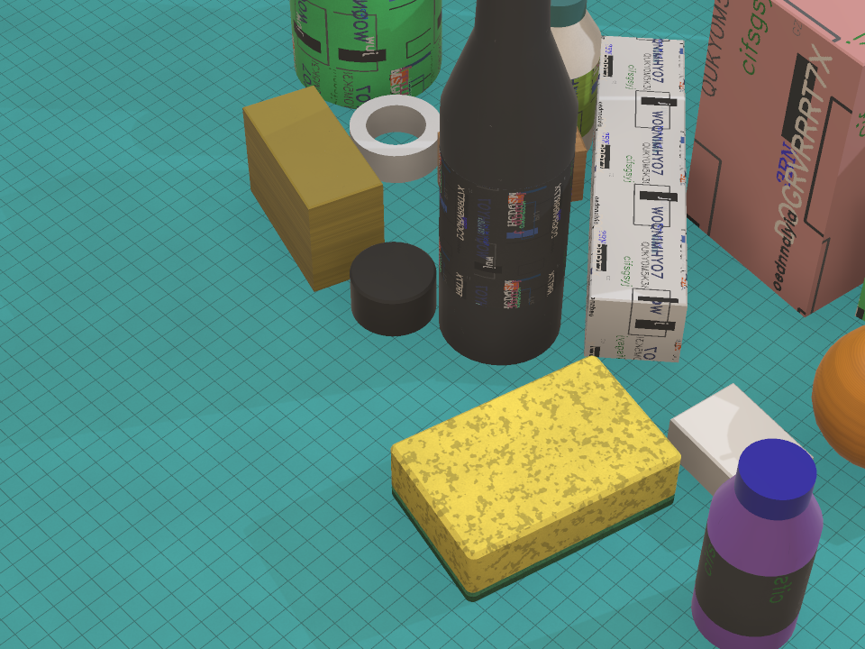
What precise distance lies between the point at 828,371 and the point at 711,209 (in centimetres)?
14.1

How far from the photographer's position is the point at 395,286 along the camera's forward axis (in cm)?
84.4

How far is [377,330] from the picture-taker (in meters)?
0.853

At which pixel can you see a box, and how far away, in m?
[313,184], 0.844 m

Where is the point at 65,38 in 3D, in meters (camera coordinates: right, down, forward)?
(-0.211, -0.165, 1.012)

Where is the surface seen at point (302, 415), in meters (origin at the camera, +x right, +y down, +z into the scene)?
(-0.061, 0.042, 0.822)

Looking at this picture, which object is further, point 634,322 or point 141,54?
point 141,54

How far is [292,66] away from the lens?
99.5cm

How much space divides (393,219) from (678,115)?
0.156 m

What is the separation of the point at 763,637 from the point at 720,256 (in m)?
0.235

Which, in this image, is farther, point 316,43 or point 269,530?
point 316,43

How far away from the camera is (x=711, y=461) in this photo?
777 mm

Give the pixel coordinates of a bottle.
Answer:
[759, 549]

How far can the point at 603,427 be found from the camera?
773mm

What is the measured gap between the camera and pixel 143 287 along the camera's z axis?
0.878 m

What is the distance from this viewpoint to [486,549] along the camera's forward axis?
73.0 centimetres

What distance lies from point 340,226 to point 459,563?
0.193 metres

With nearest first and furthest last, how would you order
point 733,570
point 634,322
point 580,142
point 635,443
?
point 733,570 → point 635,443 → point 634,322 → point 580,142

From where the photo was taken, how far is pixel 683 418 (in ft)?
2.595
